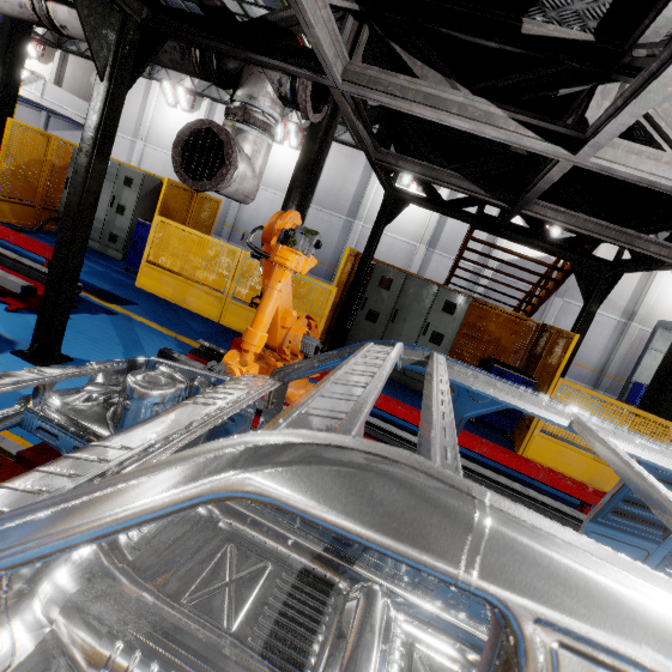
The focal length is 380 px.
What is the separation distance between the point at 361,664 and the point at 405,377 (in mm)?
6451

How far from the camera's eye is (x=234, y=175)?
11.1 feet

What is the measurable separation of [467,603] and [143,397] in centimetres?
214

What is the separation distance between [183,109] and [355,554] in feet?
95.1

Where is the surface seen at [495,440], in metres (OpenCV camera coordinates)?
(2.87, 1.85, 6.82)

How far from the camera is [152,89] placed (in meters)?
24.8

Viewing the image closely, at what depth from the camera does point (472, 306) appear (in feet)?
27.0

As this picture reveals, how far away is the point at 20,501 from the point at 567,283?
23496 millimetres

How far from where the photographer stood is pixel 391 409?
4761 millimetres

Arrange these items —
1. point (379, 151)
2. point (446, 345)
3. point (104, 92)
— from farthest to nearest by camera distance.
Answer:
point (446, 345), point (379, 151), point (104, 92)

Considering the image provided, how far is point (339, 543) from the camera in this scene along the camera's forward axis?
2.34m

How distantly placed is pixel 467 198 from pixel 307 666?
6702 mm

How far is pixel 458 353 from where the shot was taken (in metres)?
8.45

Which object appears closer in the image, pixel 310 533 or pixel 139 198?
pixel 310 533

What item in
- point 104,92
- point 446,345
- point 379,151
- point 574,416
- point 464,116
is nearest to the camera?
point 574,416

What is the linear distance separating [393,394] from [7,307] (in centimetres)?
580

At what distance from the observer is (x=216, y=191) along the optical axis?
351 cm

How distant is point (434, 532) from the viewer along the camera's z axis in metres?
0.58

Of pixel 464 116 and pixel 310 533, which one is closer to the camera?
pixel 310 533

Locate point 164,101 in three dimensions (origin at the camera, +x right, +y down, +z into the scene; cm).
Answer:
(-1114, -1542, 2496)

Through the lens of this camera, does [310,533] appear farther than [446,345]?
No

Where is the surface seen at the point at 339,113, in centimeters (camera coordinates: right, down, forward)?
(9, -457, 764)

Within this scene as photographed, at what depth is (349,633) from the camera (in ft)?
6.48
